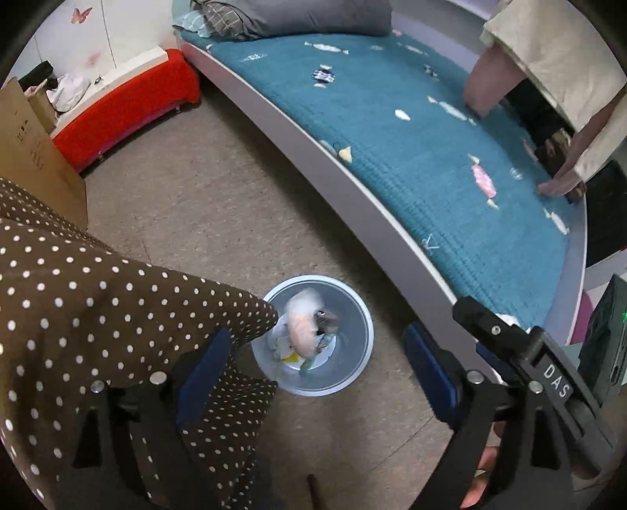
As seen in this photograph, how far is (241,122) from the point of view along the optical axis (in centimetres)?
99.4

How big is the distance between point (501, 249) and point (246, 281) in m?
0.712

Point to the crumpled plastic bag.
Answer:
(304, 328)

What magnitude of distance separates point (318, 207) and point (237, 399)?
29.79 inches

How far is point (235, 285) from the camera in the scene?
2.447 feet

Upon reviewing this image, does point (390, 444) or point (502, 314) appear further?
point (390, 444)

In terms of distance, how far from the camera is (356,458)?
0.596 m

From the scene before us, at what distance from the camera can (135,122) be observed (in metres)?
0.811

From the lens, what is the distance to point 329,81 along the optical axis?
1.719 feet

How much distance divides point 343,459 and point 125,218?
1.227 meters

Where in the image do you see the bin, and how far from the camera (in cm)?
(359, 314), 51.6 cm

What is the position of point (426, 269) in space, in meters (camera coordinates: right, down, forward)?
(0.196, 0.013, 0.391)

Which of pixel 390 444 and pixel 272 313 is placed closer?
pixel 272 313

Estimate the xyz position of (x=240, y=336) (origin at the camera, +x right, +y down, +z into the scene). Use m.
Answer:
(-0.071, 0.071, 0.215)

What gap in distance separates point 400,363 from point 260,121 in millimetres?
879

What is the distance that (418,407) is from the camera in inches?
26.59

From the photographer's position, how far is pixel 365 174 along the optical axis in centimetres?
41.8

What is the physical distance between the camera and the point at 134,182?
2.691 feet

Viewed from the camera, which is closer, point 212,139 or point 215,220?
point 215,220
